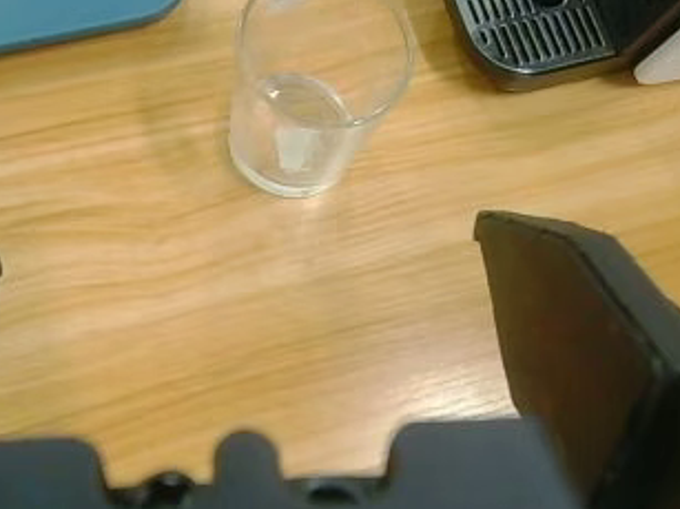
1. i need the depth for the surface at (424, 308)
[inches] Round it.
13in.
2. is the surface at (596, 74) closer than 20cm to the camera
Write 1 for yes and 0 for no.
0
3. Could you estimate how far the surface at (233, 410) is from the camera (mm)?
299mm.
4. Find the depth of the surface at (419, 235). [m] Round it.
0.35m.
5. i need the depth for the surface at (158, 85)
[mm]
337mm.
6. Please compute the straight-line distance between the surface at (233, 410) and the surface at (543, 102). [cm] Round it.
24cm.
